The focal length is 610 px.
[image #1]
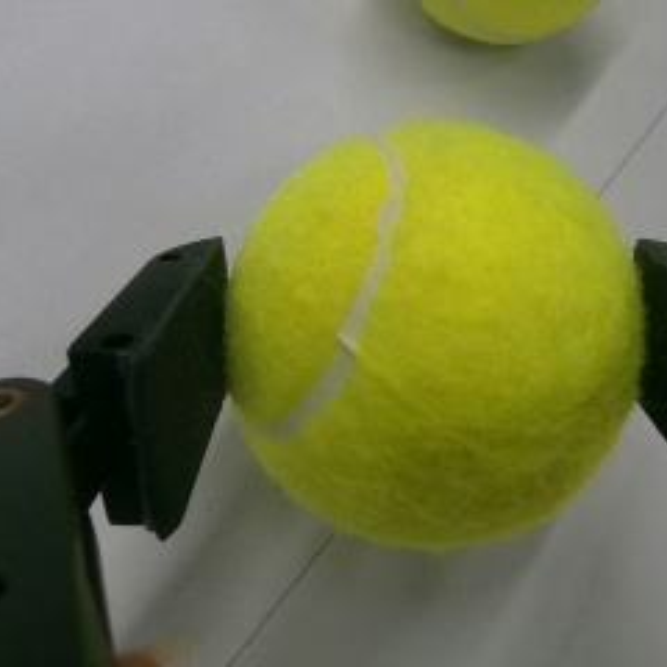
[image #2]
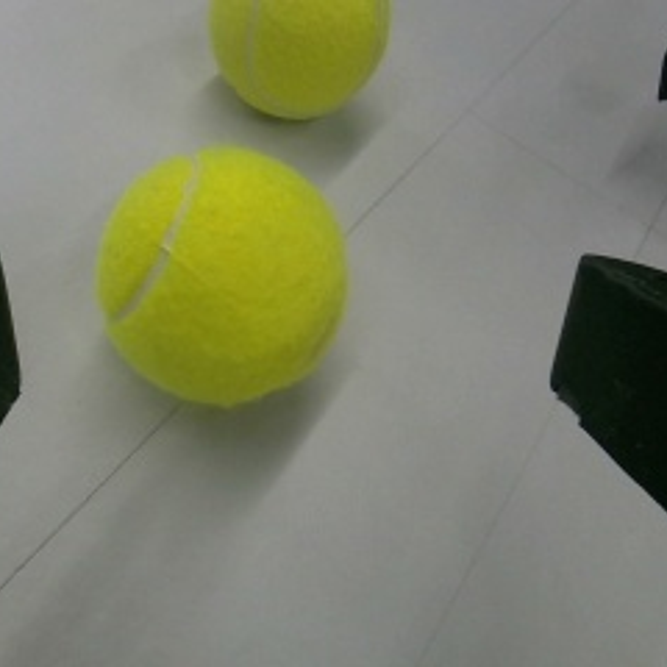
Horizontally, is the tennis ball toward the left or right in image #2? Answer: left
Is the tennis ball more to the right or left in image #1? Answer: right
